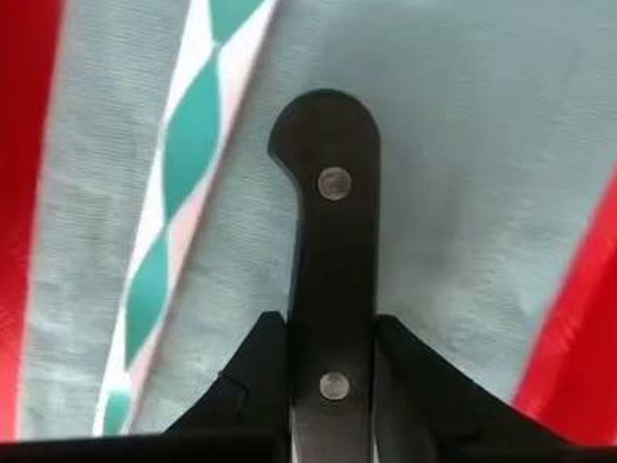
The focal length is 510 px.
| sideways and up-down gripper shift to the pale green napkin at 484,143 | 2.9 centimeters right and 4.1 centimeters up |
| measured depth of the teal-and-white striped straw at 187,181 | 11.2 centimeters |
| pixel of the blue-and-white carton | not in the image |
| black riveted handle pixel | 327,204 |
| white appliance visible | no |
